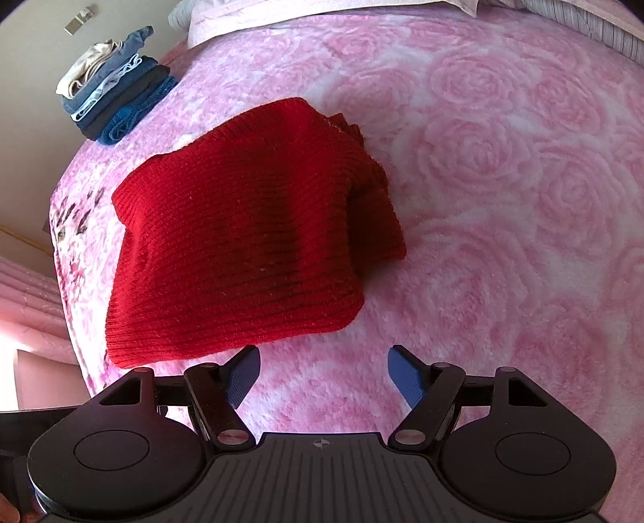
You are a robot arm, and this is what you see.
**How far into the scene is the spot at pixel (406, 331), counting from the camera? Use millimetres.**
The depth is 188 millimetres.

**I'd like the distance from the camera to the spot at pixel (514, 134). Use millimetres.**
Approximately 201 millimetres.

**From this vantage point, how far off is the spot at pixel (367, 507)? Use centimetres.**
Depth: 3.8 centimetres.

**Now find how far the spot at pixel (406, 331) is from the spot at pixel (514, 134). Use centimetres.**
It comes to 19.7 centimetres.

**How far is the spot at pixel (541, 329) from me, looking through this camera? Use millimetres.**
It's 152 millimetres away.

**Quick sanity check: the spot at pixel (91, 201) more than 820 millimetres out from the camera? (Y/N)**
N

